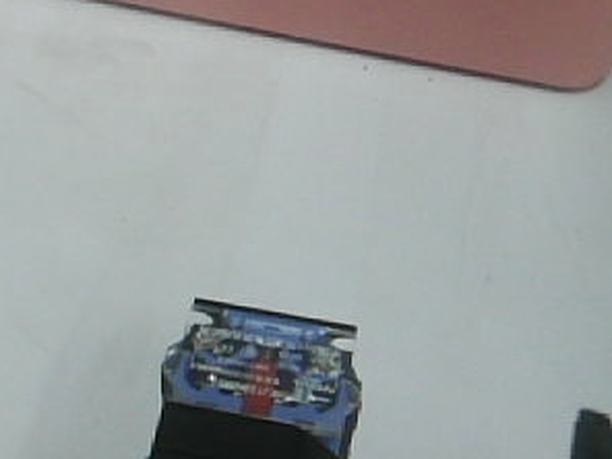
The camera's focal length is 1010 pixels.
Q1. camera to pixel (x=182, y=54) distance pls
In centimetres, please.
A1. 28.0 cm

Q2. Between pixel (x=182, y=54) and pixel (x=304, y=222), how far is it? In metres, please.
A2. 0.067 m

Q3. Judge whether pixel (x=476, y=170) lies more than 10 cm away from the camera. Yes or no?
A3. yes

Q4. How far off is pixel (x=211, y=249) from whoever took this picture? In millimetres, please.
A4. 239 mm

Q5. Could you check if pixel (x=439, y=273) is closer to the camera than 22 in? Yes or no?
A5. yes

